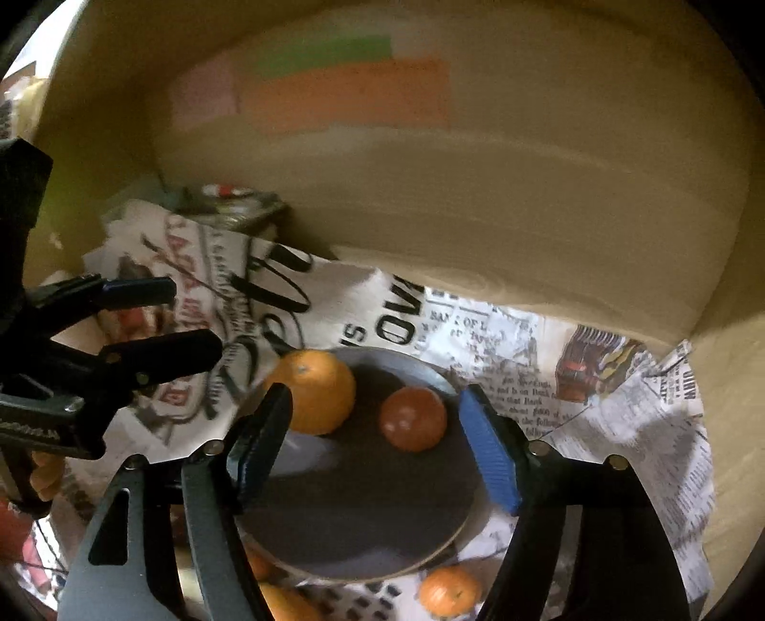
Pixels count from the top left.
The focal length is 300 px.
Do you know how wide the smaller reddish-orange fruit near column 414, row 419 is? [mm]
48mm

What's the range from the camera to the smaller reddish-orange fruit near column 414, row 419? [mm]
184mm

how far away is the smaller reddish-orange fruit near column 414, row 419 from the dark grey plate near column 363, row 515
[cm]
7.7cm

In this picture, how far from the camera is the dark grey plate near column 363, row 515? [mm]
167mm

